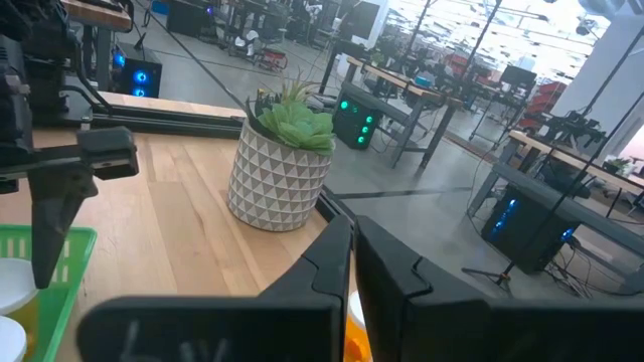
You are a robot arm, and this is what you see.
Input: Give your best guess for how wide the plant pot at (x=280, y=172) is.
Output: It measures about 12.0 cm.
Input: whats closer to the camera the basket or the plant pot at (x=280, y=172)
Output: The basket is closer to the camera.
